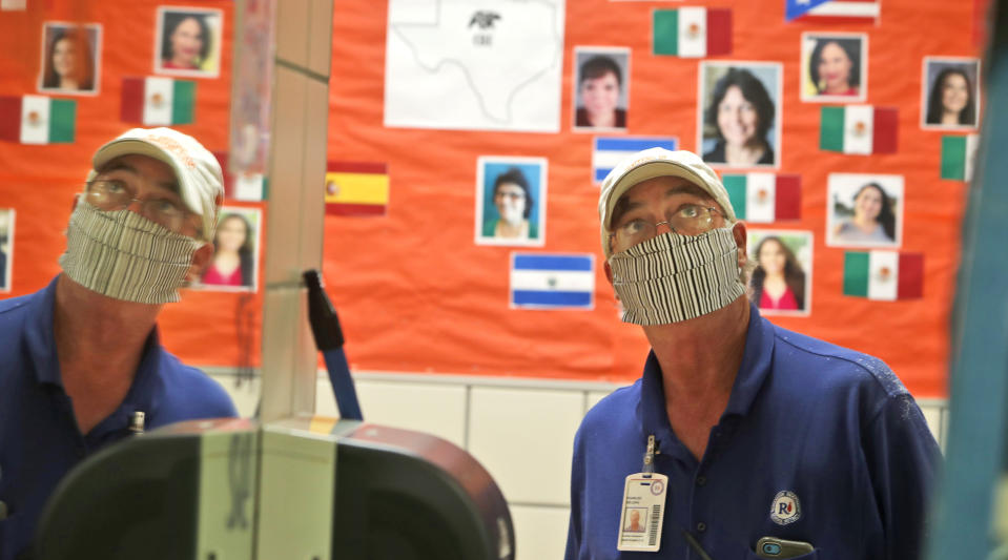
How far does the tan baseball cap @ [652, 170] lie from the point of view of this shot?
1.72 m.
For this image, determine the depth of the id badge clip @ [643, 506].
1.67 m.
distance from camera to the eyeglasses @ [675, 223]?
1.74 m.
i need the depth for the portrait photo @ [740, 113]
2.68 m.
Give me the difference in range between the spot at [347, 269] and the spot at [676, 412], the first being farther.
0.94 m.
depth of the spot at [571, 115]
2.68 m.
